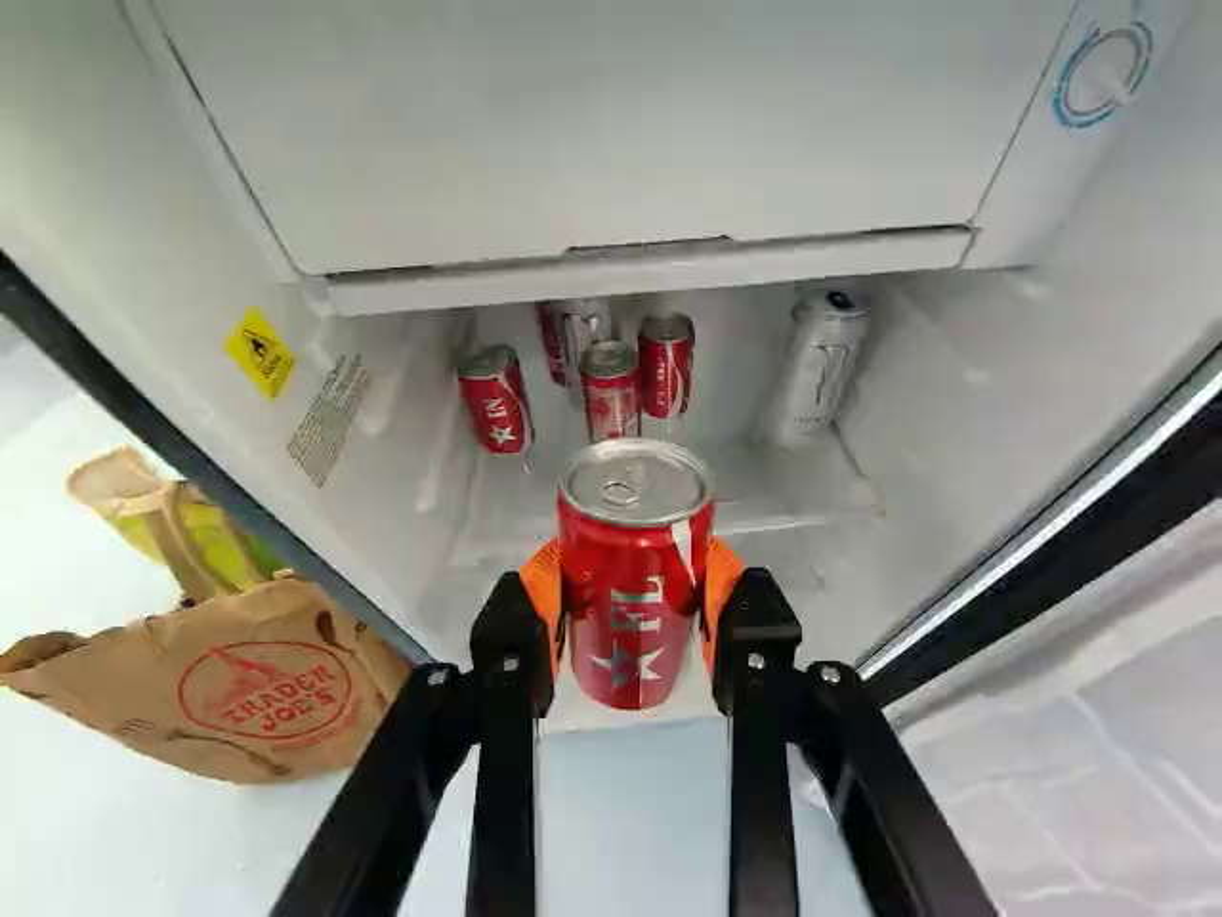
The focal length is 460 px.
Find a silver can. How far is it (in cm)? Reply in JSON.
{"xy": [820, 365], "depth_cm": 41.1}
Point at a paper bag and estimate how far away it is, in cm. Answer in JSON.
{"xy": [270, 677], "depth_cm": 53.9}
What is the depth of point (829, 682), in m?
0.12
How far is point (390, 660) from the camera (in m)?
0.56
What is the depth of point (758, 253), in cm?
23.0
